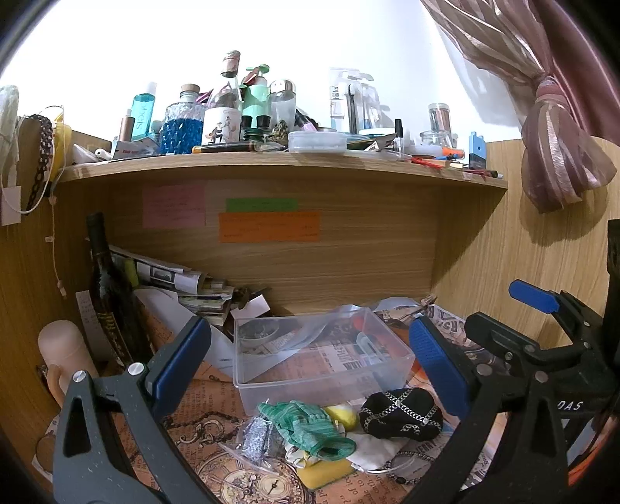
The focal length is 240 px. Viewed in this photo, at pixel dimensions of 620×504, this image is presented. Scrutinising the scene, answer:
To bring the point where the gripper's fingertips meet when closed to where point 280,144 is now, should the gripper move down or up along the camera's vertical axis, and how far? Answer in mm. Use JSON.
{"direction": "up", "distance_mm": 161}

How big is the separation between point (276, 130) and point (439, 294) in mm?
538

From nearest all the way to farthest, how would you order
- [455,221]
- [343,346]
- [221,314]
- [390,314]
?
[221,314] → [343,346] → [455,221] → [390,314]

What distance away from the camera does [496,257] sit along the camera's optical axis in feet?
1.20

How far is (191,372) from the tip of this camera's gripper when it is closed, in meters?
0.07

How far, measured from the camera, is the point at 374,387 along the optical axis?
306mm

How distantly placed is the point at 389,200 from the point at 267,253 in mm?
294

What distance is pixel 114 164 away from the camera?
204 millimetres

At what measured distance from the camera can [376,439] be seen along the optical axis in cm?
18.8

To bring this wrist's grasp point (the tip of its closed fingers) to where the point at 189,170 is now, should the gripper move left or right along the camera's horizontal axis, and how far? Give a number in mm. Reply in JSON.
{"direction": "left", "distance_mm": 155}

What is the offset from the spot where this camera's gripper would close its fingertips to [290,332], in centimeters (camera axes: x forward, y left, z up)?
(30.7, 3.6, -12.2)

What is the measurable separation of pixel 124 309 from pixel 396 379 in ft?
1.35

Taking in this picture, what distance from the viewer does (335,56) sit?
0.42 metres

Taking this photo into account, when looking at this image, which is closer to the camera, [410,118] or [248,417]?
[248,417]

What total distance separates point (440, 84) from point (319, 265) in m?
0.61

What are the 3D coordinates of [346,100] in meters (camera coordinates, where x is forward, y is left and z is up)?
(0.400, -0.073, 0.297)

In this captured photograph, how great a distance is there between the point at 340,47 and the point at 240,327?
2.186 ft

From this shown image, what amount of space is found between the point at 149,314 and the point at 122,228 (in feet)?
0.82

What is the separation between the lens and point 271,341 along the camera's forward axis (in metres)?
0.42

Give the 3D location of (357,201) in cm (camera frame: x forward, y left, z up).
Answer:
(49.7, -10.2, 10.6)

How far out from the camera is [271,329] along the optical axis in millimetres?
422

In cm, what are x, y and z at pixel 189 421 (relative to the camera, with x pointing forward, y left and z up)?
(23.3, 16.5, -23.4)

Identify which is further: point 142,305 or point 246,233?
point 246,233

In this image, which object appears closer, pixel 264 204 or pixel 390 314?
pixel 264 204

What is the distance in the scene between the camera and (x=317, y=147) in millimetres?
237

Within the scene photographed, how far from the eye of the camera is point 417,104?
487 millimetres

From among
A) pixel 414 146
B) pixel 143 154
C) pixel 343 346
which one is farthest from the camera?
pixel 343 346
